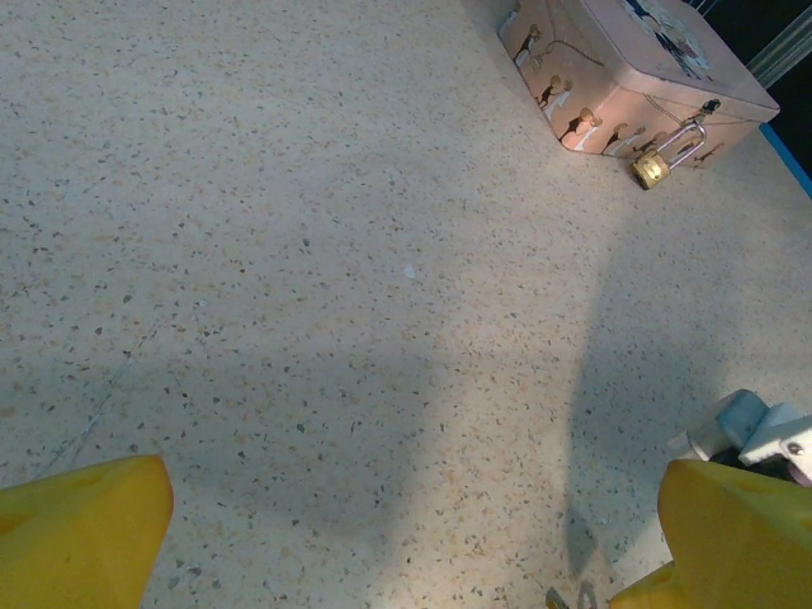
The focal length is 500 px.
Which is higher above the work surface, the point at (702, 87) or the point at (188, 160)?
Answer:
the point at (702, 87)
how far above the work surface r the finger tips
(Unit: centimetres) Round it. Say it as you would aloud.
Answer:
thirteen centimetres
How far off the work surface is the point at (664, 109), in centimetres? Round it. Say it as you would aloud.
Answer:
six centimetres
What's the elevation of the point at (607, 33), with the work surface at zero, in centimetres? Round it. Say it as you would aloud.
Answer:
nine centimetres
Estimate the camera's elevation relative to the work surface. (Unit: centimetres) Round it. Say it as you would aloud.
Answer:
twenty-two centimetres
